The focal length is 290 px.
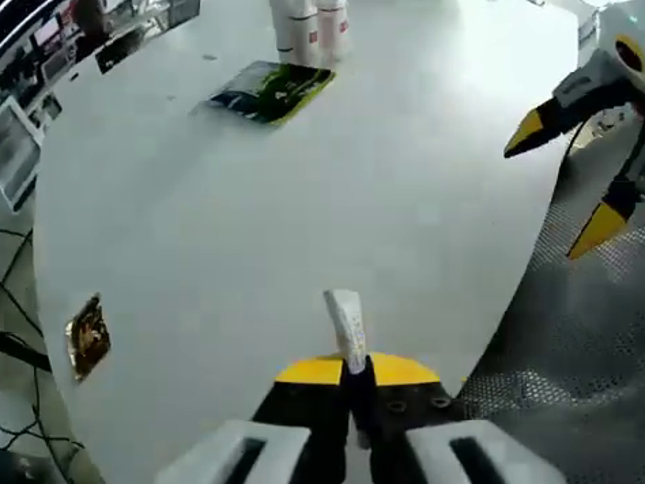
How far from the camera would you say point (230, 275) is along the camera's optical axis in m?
0.202

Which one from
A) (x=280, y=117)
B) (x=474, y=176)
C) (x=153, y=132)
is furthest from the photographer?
(x=153, y=132)

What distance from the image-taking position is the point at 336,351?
166 millimetres

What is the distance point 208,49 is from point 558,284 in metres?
0.677

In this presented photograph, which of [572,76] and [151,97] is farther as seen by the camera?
[151,97]

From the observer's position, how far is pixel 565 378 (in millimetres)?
117

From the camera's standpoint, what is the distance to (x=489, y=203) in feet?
0.661

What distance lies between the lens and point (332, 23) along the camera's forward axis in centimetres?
29.2

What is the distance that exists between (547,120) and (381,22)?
45.1 cm

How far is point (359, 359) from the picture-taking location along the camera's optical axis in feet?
0.322

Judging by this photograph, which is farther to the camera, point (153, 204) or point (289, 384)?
point (153, 204)

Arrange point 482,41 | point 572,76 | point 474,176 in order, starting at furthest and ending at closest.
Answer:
1. point 482,41
2. point 474,176
3. point 572,76

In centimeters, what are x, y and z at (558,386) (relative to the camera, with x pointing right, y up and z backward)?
(14.4, -9.7, -11.8)

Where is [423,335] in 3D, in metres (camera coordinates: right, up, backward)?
(0.061, -0.058, -0.162)

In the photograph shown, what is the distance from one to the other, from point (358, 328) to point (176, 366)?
149 mm

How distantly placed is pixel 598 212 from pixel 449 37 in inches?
17.57

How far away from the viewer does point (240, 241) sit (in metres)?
0.215

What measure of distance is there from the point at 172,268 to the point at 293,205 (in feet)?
0.372

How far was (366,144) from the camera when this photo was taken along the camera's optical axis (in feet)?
0.819

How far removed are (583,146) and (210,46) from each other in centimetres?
67.6

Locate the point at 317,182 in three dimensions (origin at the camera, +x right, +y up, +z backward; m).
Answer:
(-0.004, 0.049, -0.233)

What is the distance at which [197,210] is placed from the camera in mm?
238

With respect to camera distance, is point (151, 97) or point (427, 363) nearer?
point (427, 363)
